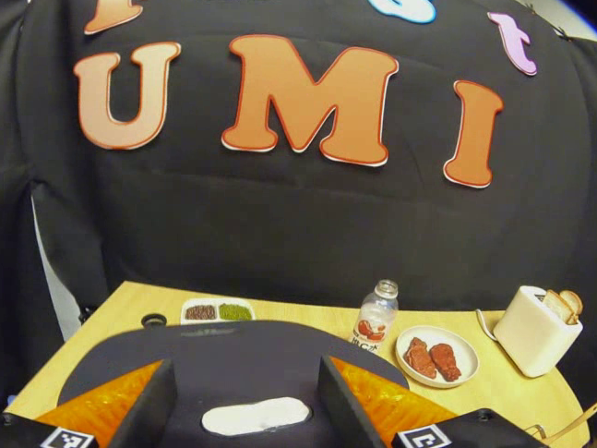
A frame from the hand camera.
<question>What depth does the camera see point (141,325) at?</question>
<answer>The camera is 53.4 centimeters from point (141,325).</answer>
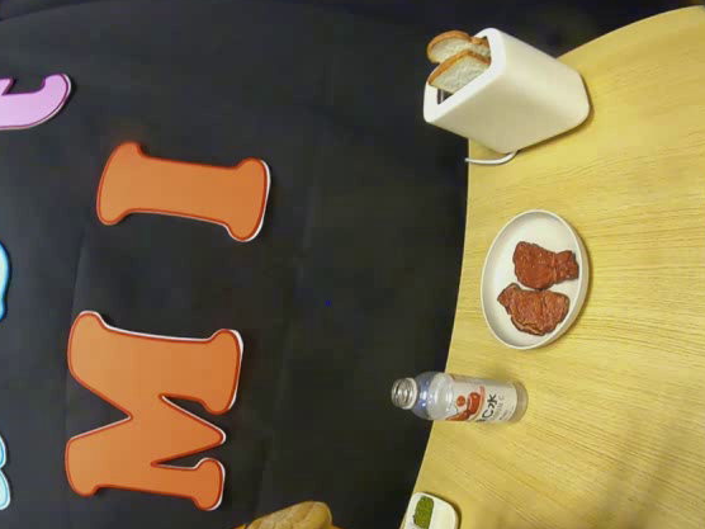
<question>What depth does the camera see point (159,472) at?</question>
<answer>The camera is 55.0 centimeters from point (159,472).</answer>
